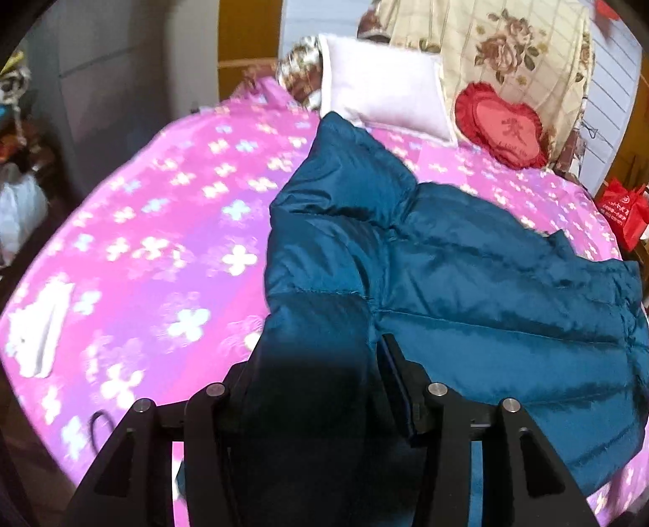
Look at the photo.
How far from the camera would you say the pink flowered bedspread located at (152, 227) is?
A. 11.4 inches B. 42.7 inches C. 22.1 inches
A
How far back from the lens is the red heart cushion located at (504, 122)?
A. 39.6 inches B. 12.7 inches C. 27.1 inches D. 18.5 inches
C
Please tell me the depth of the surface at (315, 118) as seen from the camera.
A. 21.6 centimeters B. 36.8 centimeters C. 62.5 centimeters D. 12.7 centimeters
C
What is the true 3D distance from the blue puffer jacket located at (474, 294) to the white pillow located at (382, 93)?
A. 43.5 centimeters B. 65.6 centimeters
B
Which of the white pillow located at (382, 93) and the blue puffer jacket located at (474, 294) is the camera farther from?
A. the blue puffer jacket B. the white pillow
B
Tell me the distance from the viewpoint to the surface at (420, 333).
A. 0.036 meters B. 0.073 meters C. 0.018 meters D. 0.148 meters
D
